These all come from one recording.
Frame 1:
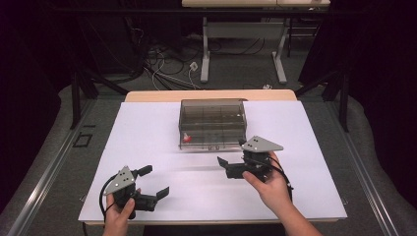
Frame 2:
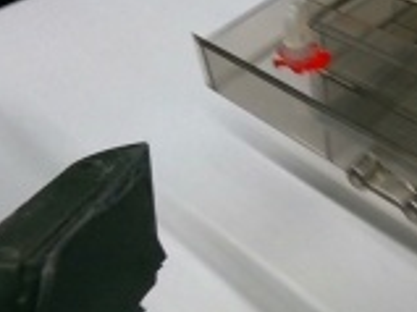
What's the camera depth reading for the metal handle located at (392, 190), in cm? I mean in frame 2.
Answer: 19.2 cm or so.
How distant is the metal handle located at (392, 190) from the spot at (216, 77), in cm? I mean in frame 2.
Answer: I'd say 10.2 cm.
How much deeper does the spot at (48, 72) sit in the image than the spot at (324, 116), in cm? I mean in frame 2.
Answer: Close to 22.6 cm.
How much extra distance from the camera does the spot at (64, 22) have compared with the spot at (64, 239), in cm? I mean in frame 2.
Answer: It's 41.4 cm deeper.
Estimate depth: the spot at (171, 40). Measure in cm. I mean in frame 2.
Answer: Maybe 44.1 cm.
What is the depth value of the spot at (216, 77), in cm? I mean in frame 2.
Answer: I'd say 26.0 cm.
